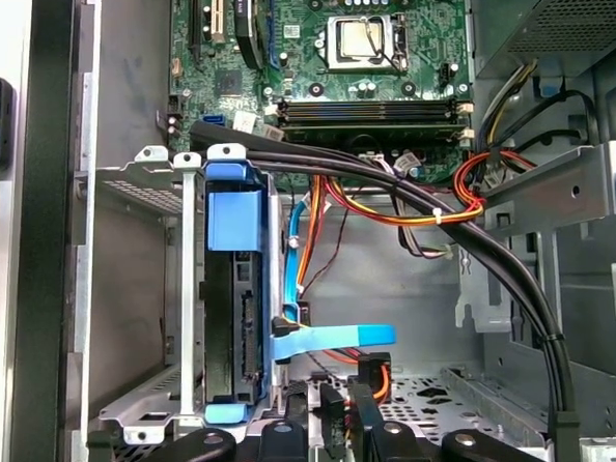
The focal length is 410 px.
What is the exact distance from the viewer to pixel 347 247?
339 millimetres

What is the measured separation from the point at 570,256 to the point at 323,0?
10.85 inches

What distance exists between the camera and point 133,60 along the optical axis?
0.899 feet

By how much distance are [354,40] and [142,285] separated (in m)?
0.249

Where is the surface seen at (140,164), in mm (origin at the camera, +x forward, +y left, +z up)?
(188, 77, 31)

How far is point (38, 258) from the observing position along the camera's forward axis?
16.4cm

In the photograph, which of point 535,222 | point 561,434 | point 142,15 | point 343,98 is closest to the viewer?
point 561,434

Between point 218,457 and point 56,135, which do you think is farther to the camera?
point 56,135

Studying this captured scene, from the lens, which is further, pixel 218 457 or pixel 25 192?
pixel 25 192

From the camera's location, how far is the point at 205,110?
0.333 m

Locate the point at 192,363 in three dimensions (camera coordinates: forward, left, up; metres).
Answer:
(0.179, 0.051, -0.058)

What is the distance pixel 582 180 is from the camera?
0.652 feet

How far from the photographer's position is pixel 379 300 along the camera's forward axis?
1.091ft

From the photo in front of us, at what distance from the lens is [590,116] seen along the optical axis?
337 mm

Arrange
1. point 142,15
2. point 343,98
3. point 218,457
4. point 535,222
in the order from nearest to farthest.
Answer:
1. point 218,457
2. point 535,222
3. point 142,15
4. point 343,98

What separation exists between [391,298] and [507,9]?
227 mm

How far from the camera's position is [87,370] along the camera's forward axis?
16.6 cm

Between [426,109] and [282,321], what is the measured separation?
242mm

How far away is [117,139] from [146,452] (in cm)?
17.5

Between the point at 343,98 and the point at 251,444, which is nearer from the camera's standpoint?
the point at 251,444

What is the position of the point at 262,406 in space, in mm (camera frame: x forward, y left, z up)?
(184, 21, -80)

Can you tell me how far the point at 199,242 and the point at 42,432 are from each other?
0.318 feet

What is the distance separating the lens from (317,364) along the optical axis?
326mm
